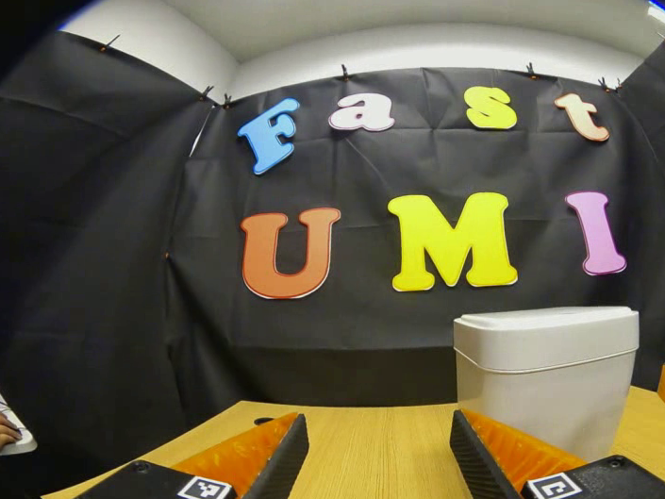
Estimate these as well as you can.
Q1. What's the depth of point column 499, row 327 in this frame in mm? Roughly is fine.
A1. about 218 millimetres

Q2. Is the camera more than 400 millimetres away from point column 425, row 281?
A2. yep

Q3. How much distance separates the camera from point column 192, row 252 in mm? Roughly is fine.
A3. about 850 millimetres

Q4. Taking depth into account, what's the distance between point column 425, row 281 and point column 560, row 300 in mm? Roughly is fine.
A4. about 382 millimetres

Q5. please estimate depth for point column 209, row 212
(Unit: mm) Roughly is fine.
A5. about 902 millimetres

Q6. Of point column 560, row 300 and point column 278, row 82, which one is farther from the camera?
A6. point column 278, row 82

